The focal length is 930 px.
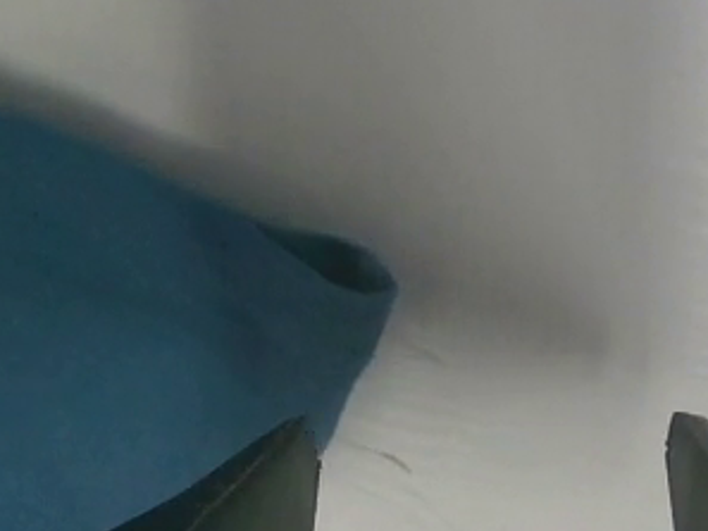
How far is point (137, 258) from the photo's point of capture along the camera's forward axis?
0.162 m

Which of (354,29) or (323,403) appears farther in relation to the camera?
(323,403)

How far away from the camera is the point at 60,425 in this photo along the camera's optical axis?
181mm

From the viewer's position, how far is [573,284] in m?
0.153

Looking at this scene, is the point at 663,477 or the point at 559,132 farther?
the point at 663,477

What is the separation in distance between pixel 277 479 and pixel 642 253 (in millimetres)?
68

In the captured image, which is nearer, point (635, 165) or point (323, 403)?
point (635, 165)

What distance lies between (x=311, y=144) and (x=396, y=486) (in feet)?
0.241

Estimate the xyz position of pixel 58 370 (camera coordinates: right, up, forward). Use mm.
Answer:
(-52, -19, 175)

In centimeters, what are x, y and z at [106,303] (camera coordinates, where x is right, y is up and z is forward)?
(-4.2, -0.7, 16.7)

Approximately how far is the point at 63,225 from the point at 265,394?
0.145ft

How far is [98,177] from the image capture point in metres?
0.157

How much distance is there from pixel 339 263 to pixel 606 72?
53mm

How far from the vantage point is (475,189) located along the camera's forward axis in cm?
14.7

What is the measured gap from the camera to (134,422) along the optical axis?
0.587ft

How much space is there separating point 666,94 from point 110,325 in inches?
3.97

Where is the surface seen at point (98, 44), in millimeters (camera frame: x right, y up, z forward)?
(-38, 33, 149)

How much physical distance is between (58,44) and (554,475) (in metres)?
0.113

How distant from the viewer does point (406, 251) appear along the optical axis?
156 millimetres

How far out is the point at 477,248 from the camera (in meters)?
0.153

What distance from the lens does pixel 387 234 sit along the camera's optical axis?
0.508 ft
